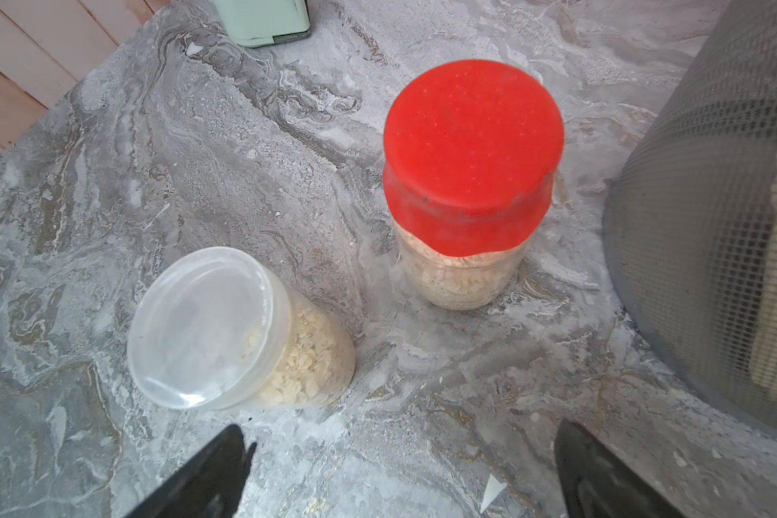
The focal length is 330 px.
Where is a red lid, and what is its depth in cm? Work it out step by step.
Pixel: (475, 129)
Edges: (386, 157), (559, 159)
Size in pixels = √((559 − 386)² + (159 − 157)²) = 173 px
True size ≈ 6.1 cm
Distance from the camera = focal length × true size ÷ size in pixels = 330 × 6.1 ÷ 173 = 11.6 cm
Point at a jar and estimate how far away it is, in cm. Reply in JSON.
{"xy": [230, 341], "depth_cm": 11.4}
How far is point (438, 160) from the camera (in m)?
0.116
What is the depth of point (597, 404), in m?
0.197
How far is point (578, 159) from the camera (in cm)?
26.0
